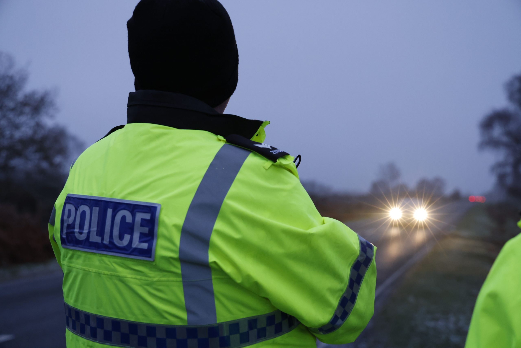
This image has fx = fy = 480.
Give the 3D distance separating the shoulder badge at pixel column 256, row 147 and the jacket collar at pixel column 187, row 115.
=> 159 millimeters
Where along the depth axis is the shoulder badge at pixel column 256, row 147, counting from the camera?
=> 915 millimeters
What distance is there between the blue and white checkered band at pixel column 351, row 289 and the blue reflective patch at pixel column 110, row 226?
=> 481 millimeters
What distance separates the jacket collar at pixel column 187, row 115 from the camera?
=> 955 millimeters
Looking at this photo, what's the depth of the point at column 224, row 264?
=> 833 millimeters
Distance of the point at column 162, row 174 relative to the silver reflective stripe at pixel column 203, row 233?
=> 138 millimeters
Depth reading at the blue reflective patch at pixel column 110, row 226?
=> 885 millimeters
Checking: how far is the point at column 224, row 264 from the point at column 514, row 269?
=> 463 millimeters
